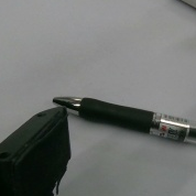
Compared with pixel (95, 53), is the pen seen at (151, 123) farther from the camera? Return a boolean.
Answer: False
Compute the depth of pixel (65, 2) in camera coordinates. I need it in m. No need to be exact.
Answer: 0.18 m.
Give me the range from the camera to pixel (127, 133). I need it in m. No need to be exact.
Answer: 0.13 m.
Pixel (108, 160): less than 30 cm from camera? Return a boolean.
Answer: True
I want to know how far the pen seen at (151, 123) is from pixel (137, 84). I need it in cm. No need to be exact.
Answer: 3 cm.
